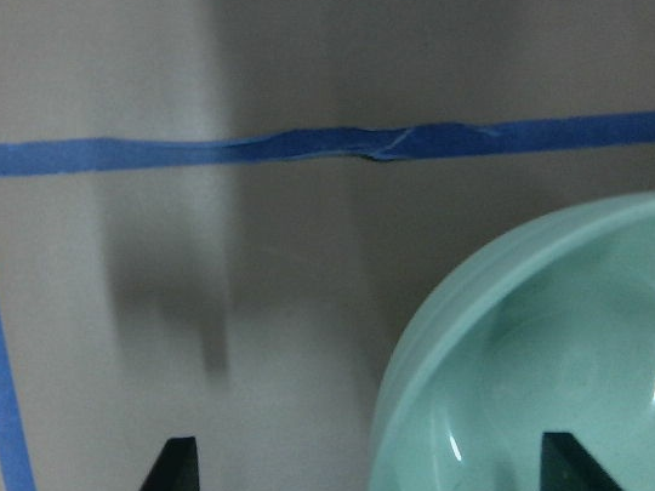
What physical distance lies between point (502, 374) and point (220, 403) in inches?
3.67

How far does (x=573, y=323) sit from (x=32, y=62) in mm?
181

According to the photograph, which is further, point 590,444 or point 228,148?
point 590,444

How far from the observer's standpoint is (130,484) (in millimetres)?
193

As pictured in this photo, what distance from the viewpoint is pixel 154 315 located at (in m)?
0.179

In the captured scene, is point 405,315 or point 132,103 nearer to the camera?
point 132,103

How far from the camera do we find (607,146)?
7.01 inches

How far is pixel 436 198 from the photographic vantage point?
0.580 feet

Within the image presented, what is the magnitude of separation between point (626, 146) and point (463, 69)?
5.9 cm

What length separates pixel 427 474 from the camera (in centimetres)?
17.2

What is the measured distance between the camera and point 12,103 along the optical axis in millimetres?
160

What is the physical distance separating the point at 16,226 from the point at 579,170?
17.5 cm

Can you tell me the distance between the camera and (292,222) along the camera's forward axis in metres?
0.175

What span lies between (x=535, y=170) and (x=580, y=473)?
0.303 ft

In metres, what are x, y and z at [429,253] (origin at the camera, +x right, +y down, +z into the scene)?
(0.033, 0.003, 0.181)

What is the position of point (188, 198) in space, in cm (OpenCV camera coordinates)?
(-4.2, -1.4, 17.1)

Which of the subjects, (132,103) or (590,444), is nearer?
(132,103)

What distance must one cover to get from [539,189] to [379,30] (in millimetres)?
70

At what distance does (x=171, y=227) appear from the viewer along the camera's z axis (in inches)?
6.80

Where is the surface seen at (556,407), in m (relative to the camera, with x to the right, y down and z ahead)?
(0.076, 0.054, 0.188)

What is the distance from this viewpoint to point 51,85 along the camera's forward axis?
160 mm
